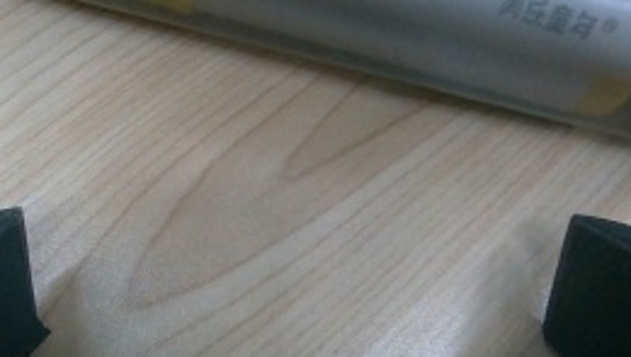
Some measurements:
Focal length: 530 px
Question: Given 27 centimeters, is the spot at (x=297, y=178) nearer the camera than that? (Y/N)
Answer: Y.

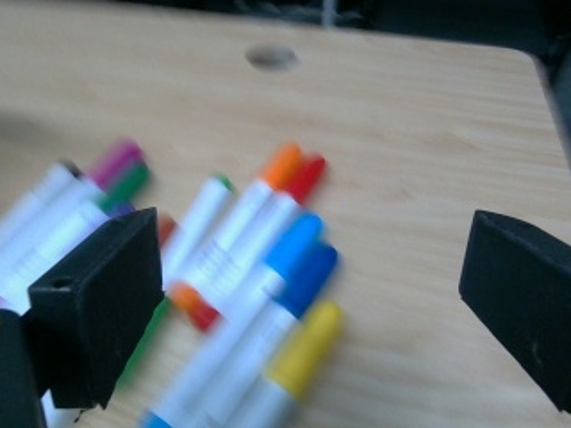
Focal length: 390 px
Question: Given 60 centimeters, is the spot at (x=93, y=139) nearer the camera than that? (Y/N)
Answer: Y.

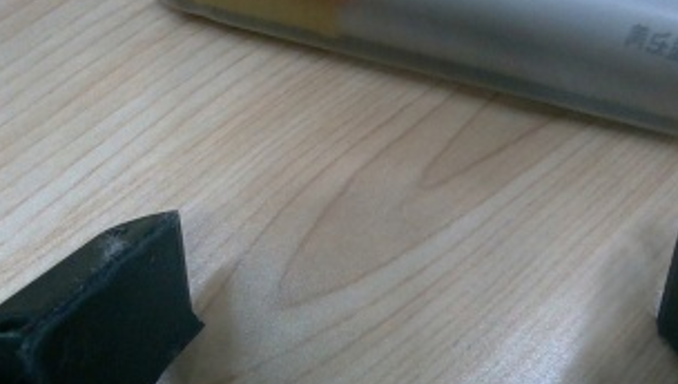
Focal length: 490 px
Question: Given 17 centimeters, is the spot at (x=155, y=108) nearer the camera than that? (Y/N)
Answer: Y.

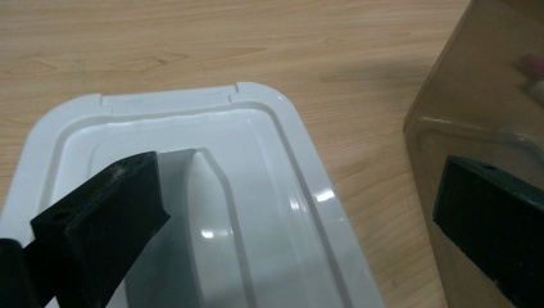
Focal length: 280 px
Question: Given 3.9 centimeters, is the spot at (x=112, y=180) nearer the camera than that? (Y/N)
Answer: N.

